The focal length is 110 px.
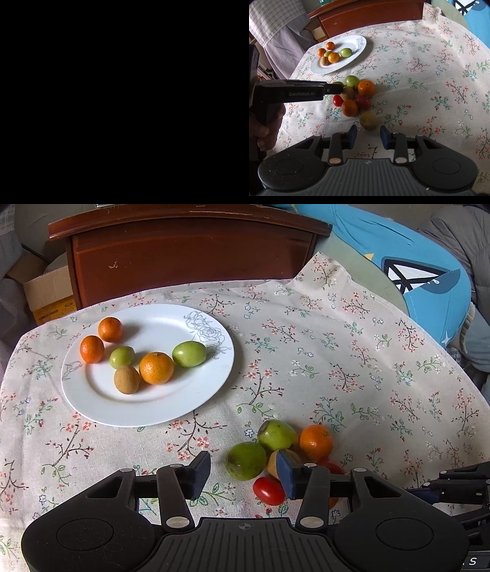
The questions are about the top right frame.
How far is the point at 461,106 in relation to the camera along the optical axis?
151 millimetres

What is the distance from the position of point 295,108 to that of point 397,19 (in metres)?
0.476

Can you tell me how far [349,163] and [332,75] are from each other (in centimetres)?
27.0

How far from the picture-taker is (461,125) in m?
0.134

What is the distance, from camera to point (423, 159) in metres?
0.054

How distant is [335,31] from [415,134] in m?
0.489

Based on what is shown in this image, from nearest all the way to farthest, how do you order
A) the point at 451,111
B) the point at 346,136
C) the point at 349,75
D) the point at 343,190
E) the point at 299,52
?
the point at 343,190
the point at 346,136
the point at 451,111
the point at 349,75
the point at 299,52

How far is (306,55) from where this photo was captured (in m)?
0.429

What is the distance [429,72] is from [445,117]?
0.344 feet

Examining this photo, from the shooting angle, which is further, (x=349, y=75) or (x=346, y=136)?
(x=349, y=75)

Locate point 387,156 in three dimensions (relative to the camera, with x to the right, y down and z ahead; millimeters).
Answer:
(29, 81, 150)

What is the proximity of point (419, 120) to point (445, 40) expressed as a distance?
11.37 inches

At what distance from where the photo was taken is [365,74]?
257 mm

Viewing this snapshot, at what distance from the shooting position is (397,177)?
4.4cm

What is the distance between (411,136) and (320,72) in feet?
0.930

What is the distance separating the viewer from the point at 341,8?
31.2cm

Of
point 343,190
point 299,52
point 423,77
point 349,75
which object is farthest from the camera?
point 299,52

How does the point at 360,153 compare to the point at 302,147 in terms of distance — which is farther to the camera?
the point at 360,153

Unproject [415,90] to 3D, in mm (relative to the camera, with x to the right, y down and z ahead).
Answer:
(90, -20, 198)

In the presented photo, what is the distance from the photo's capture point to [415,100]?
0.614ft

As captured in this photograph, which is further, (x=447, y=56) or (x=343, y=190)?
(x=447, y=56)

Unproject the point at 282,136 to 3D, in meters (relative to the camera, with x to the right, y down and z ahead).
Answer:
(-0.229, 0.093, 0.225)

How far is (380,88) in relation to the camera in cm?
22.4
